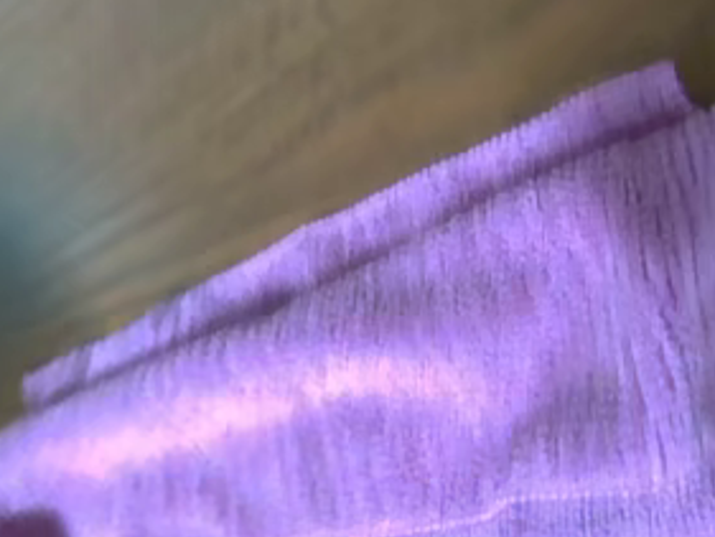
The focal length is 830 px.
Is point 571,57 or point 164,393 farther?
point 164,393

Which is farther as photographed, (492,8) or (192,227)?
(192,227)

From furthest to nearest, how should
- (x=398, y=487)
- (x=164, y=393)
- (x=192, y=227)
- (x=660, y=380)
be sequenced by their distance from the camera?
(x=192, y=227)
(x=164, y=393)
(x=398, y=487)
(x=660, y=380)

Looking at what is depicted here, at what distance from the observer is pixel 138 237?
31.3 cm

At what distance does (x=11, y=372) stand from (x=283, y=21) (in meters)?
0.20

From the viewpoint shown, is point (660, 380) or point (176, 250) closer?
point (660, 380)

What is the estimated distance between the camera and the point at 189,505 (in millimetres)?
259

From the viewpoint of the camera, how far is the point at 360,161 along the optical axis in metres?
0.25

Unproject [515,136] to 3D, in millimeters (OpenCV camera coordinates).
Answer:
(41, -34, 215)

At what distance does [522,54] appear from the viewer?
0.724 ft

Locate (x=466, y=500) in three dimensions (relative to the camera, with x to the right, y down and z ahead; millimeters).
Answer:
(27, 57, 204)

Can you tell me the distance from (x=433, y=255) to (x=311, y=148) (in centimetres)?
7.1

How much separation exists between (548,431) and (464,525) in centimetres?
3.8

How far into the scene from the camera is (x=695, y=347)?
0.17m

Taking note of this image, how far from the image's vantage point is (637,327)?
0.18 m

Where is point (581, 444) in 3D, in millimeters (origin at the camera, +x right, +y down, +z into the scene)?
(49, 39, 181)

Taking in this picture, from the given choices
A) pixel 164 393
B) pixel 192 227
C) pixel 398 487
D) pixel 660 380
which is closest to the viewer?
pixel 660 380

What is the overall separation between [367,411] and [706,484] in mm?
84

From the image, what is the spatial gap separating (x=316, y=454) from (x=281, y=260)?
0.06m

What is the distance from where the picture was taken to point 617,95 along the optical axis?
7.79 inches

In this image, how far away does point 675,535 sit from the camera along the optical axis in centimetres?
17.8

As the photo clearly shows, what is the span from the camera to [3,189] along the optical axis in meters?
0.38

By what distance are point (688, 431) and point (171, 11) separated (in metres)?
0.24
